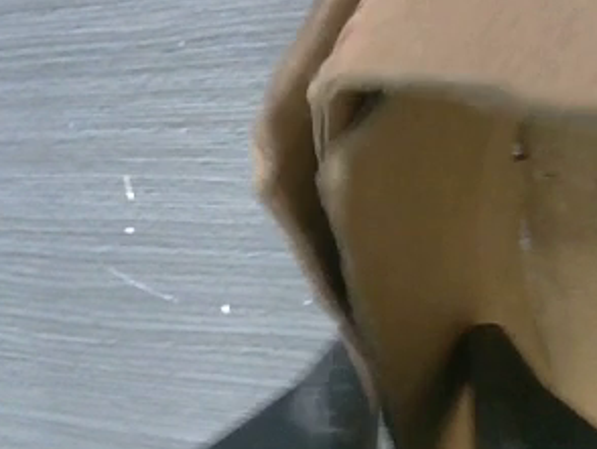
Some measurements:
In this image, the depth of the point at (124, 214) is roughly 35cm.
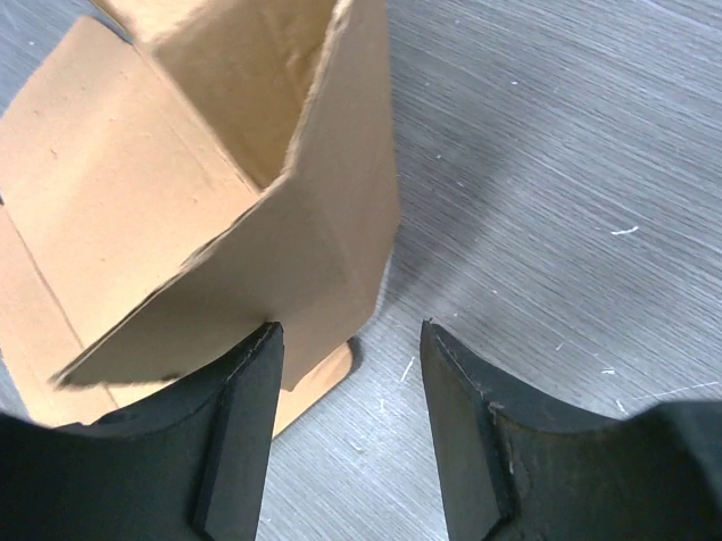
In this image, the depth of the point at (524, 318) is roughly 24cm.
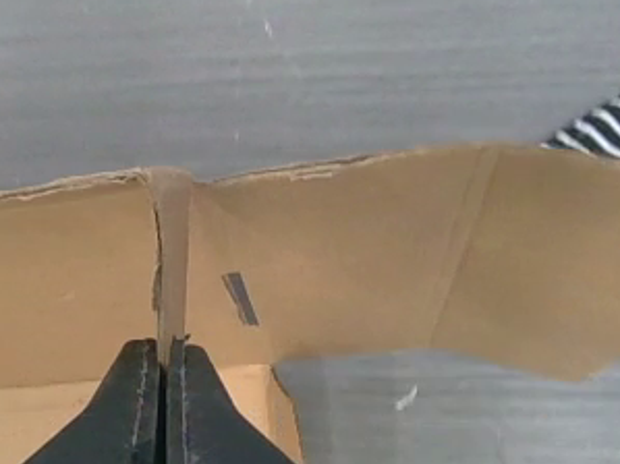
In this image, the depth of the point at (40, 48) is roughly 41cm.
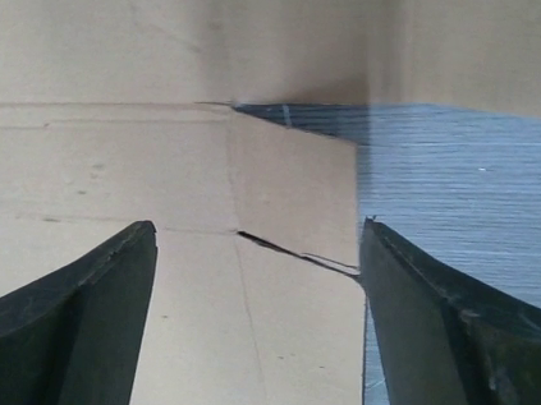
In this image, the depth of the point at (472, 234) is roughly 21cm.
